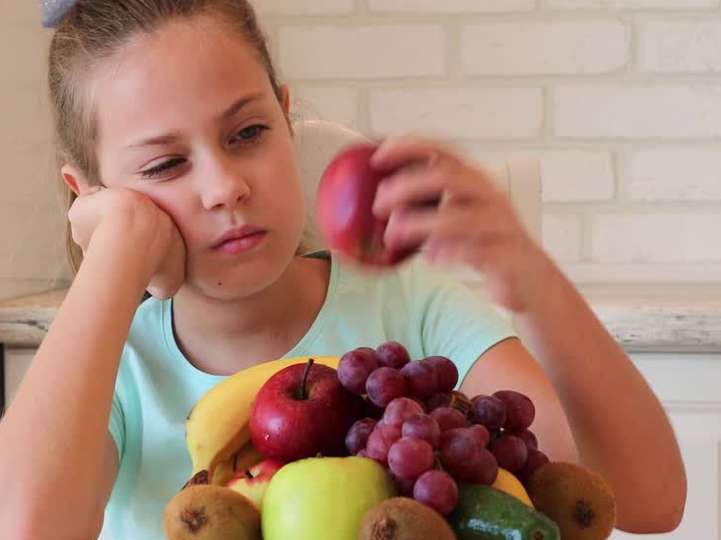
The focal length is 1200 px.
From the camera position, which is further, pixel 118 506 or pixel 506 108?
pixel 506 108

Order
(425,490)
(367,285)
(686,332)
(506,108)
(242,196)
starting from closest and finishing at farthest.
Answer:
(425,490) < (242,196) < (367,285) < (686,332) < (506,108)

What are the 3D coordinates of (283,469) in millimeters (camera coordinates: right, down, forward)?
(-41, 106, 632)

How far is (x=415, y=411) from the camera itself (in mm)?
646

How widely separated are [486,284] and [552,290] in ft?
0.25

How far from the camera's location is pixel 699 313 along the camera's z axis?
1.61m

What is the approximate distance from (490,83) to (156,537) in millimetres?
1181

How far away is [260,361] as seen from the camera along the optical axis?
1.18m

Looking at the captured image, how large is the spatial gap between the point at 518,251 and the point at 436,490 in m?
0.26

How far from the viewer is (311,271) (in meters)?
1.26

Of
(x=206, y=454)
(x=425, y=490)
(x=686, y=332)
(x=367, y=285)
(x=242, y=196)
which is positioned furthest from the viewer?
(x=686, y=332)

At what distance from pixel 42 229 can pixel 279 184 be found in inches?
38.8

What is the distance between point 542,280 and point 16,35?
3.88 feet

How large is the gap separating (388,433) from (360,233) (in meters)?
0.19

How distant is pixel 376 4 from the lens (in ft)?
6.75

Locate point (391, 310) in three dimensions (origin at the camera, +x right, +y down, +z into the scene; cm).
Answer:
(3, 4, 122)

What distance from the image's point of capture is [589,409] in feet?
2.99

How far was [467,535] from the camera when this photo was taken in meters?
0.62

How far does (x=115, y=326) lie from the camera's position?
3.16 ft

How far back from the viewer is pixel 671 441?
3.09 feet

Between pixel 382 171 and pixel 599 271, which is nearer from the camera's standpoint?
pixel 382 171

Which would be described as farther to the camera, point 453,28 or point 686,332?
point 453,28

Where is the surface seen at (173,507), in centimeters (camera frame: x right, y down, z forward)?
(-10, 13, 64)
